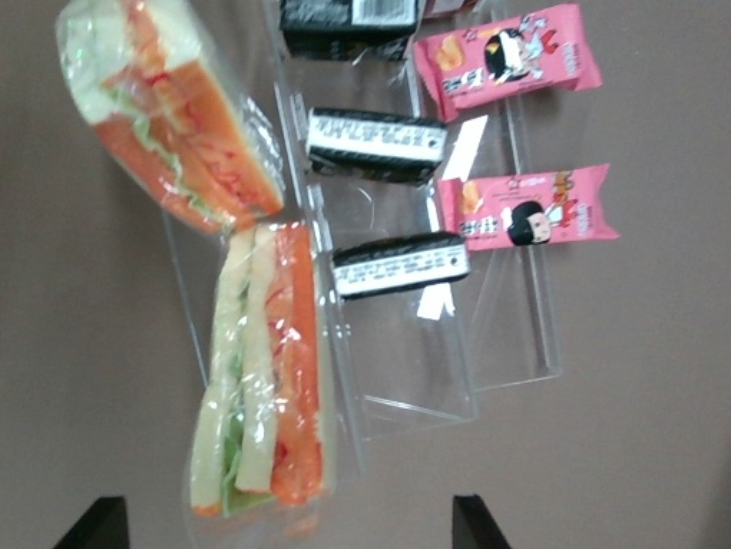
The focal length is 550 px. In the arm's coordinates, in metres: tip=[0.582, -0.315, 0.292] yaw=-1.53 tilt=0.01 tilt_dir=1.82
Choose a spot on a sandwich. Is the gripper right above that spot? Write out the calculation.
Sandwich: at (264, 376)
Going straight down, the gripper lands at: (308, 428)
Offset right in the picture ≈ -0.018 m
Offset up in the picture ≈ 0.018 m
Picture right, in the arm's axes = (cos(yaw), sin(yaw)) = (cos(-1.53), sin(-1.53)) = (0.041, -0.999)
Picture up, in the arm's axes = (-sin(yaw), cos(yaw)) = (0.999, 0.041)
Move = offset right × picture right + offset up × picture up = -0.018 × (0.041, -0.999) + 0.018 × (0.999, 0.041) = (0.017, 0.019) m
Goal = tip + move = (0.582, -0.315) + (0.017, 0.019) = (0.599, -0.296) m
Distance to move = √(0.017² + 0.019²) = 0.025 m
Lined up (within 0.02 m)? 0.025 ≥ 0.02, so no
